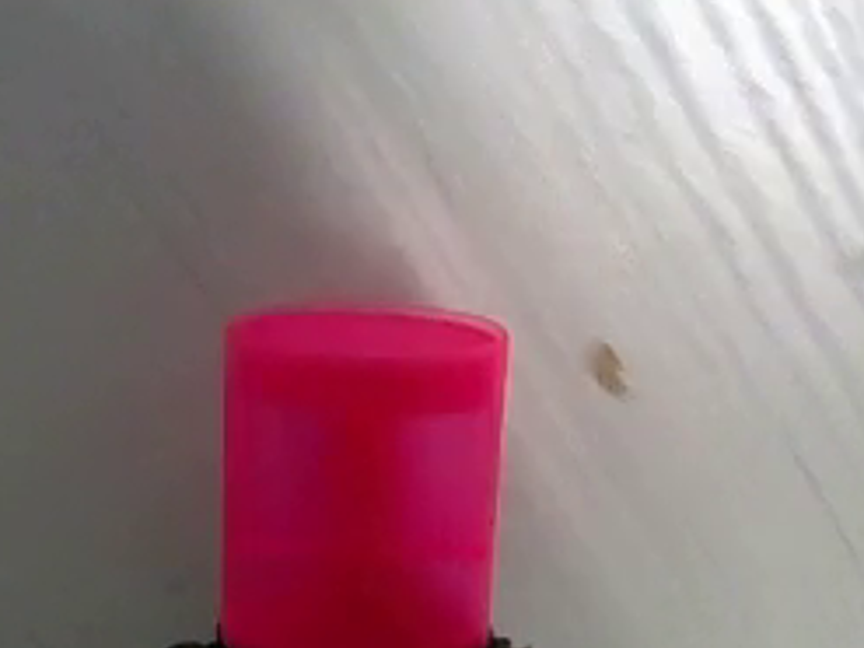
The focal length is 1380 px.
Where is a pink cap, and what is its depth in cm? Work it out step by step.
Position in the image: (362, 485)
Endpoints: (221, 487), (497, 495)
Span in the image = √((497 − 221)² + (495 − 487)²) = 276 px
Actual span ≈ 2.6 cm
Distance = focal length × actual span ÷ span in the image = 1380 × 2.6 ÷ 276 = 13.0 cm
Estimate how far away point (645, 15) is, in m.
0.136
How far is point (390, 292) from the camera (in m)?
0.147
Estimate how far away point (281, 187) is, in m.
0.142
